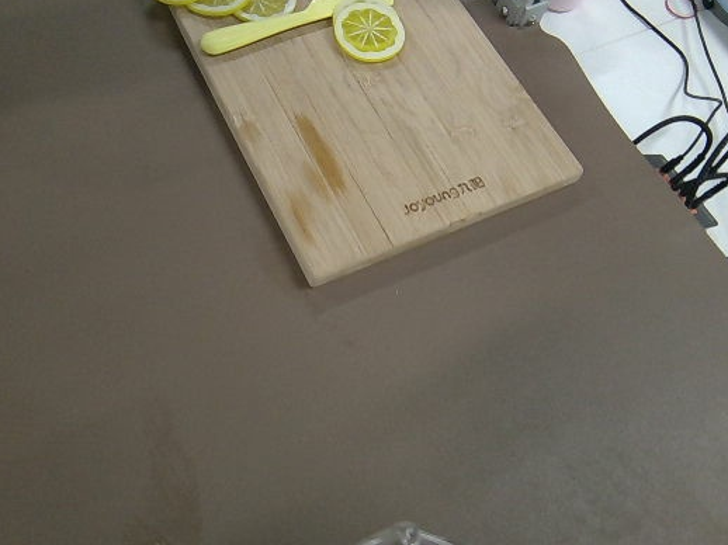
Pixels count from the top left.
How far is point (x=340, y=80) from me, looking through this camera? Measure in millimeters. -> Its depth is about 523 millimeters.
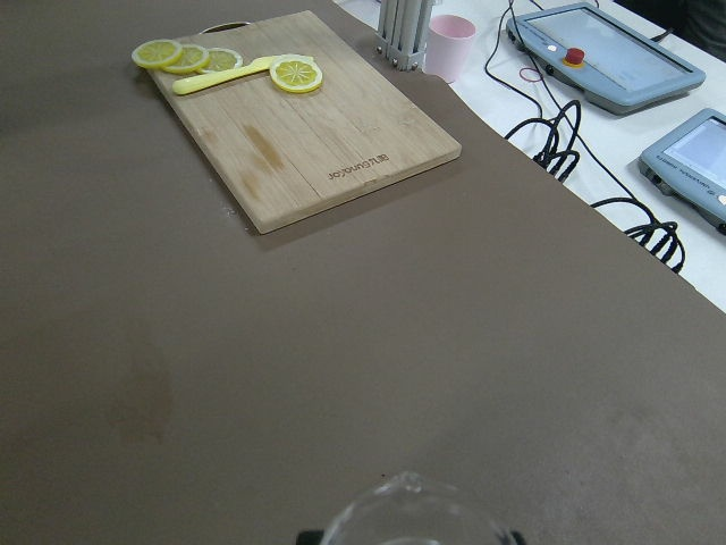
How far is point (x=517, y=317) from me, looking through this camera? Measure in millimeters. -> Its depth is about 446 millimeters.
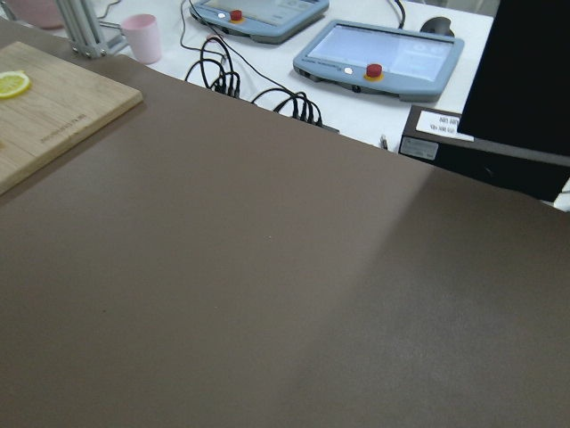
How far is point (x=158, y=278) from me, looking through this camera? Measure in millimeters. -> Its depth is about 409 millimeters.
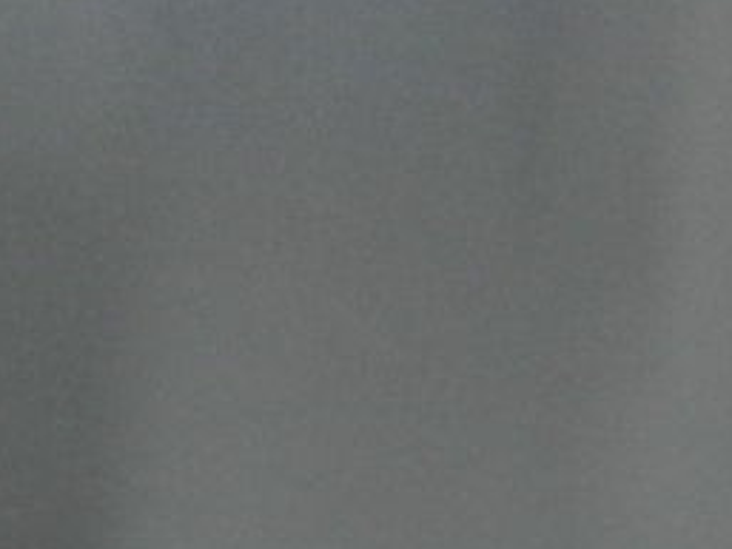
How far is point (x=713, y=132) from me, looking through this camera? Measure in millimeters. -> Its depth is about 325 millimeters.
